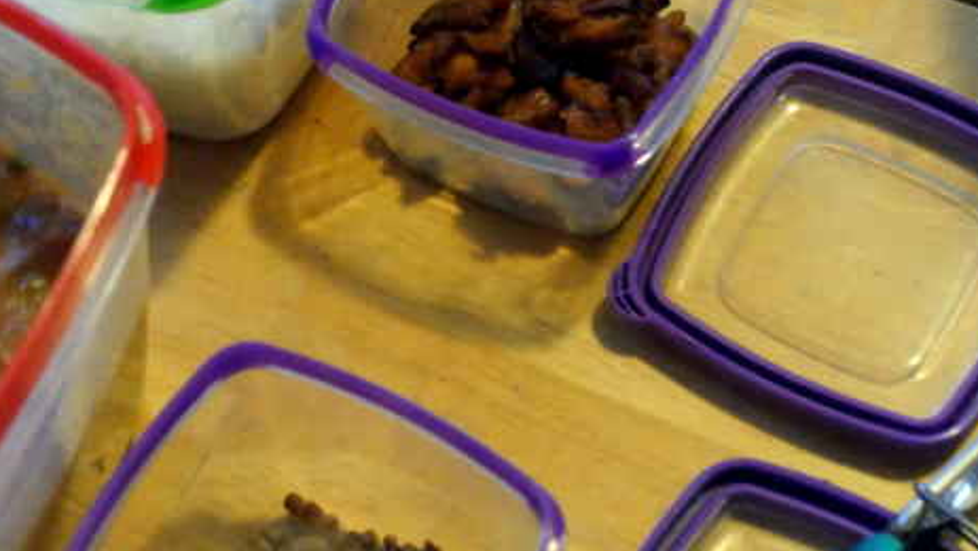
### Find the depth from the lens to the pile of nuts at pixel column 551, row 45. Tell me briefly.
613 mm from the camera.

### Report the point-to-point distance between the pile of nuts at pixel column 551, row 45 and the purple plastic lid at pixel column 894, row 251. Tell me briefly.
111 mm

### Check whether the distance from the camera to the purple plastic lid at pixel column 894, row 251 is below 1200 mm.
Yep.

